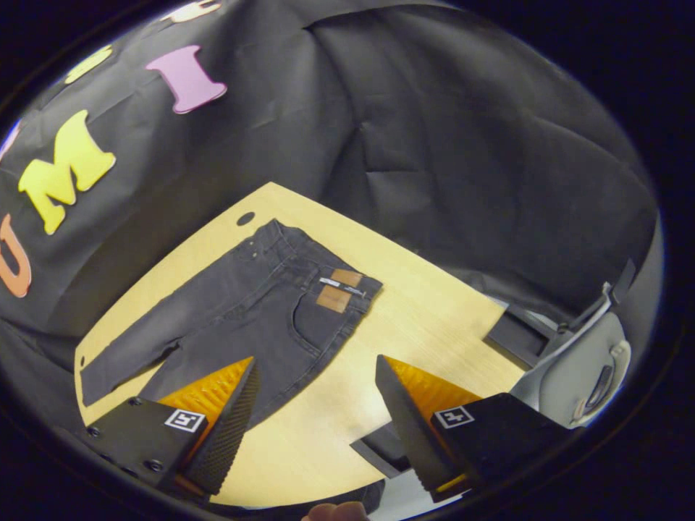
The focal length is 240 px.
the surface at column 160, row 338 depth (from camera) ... 27.7 centimeters
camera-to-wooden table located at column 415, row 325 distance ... 22.0 centimeters
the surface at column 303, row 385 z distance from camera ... 19.6 centimeters
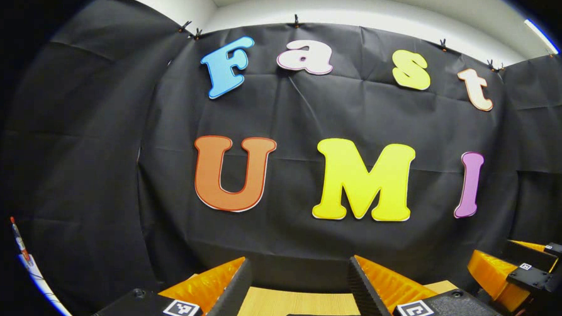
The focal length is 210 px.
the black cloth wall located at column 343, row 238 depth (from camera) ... 57.5 centimeters
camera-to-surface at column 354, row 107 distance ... 64.3 centimeters
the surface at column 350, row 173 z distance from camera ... 61.1 centimeters
